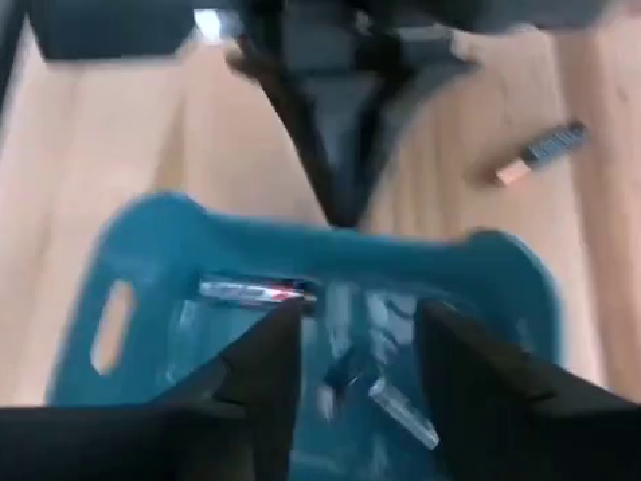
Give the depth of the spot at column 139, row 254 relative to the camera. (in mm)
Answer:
167
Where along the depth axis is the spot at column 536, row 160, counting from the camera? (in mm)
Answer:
189
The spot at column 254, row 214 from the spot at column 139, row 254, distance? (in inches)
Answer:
2.6
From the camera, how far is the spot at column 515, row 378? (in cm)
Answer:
6.5
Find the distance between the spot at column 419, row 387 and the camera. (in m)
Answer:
0.174
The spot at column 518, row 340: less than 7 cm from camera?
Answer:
no
